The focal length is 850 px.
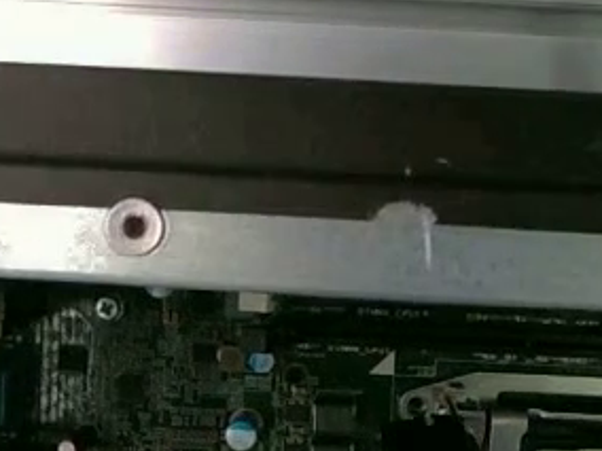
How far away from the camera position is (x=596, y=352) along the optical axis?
0.217 metres

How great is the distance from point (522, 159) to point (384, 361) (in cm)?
16.0

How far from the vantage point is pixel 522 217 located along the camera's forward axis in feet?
0.231

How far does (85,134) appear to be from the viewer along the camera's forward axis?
72 mm

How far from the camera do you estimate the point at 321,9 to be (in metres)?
0.243

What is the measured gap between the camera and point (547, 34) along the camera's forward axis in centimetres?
23.9

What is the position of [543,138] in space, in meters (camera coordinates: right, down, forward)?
(0.020, -0.007, 0.068)

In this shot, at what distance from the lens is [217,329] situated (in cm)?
22.8

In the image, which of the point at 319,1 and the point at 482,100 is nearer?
the point at 482,100

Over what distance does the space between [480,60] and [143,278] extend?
186mm

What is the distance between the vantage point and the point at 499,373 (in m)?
0.221

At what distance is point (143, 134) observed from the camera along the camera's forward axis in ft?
0.234

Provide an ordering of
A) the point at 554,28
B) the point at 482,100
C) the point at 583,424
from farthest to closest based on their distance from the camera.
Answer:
1. the point at 554,28
2. the point at 583,424
3. the point at 482,100

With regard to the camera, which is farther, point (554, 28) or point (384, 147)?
point (554, 28)

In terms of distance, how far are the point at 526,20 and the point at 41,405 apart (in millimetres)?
171

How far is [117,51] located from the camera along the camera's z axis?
0.247 m

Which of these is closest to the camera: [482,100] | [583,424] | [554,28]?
[482,100]

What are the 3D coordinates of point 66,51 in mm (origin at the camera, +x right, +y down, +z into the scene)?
(-68, -51, 248)

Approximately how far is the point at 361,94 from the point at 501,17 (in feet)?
0.609

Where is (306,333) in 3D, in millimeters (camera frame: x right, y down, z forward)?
(2, 28, 224)

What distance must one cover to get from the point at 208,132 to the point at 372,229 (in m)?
0.016

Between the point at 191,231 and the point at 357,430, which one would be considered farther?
the point at 357,430

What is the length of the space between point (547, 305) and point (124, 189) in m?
0.037
